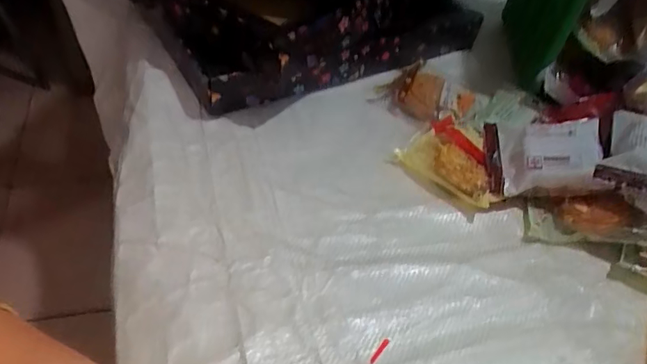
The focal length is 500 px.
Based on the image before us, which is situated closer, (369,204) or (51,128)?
(369,204)

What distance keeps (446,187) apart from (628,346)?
0.22 m

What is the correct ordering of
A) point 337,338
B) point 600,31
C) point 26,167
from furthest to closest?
point 26,167 → point 600,31 → point 337,338

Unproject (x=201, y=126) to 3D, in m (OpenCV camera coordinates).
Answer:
(-0.151, -0.069, 0.620)

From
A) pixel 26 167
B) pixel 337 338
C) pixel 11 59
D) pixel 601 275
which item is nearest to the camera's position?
pixel 337 338

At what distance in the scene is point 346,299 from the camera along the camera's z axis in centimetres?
46.0

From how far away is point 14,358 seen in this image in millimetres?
250

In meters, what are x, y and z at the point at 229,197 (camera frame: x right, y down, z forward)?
(-0.100, 0.017, 0.540)

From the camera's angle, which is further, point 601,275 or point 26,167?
point 26,167

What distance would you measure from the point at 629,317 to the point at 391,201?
248 mm

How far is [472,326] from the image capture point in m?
0.45

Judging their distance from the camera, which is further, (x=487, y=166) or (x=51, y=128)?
(x=51, y=128)

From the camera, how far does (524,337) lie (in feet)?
1.47

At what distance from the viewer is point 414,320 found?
44.8 centimetres

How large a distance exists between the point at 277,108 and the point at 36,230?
93.4 centimetres

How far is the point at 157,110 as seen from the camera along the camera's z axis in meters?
0.64

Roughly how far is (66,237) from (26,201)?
15.6 cm

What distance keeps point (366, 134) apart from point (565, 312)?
11.70 inches

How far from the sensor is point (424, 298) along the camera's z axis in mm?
462

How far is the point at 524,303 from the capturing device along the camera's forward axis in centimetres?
47.1

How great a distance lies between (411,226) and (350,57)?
24.4cm

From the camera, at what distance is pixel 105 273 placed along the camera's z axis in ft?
4.03

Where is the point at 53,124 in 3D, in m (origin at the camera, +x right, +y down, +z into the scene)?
(-0.723, -0.154, 1.345)
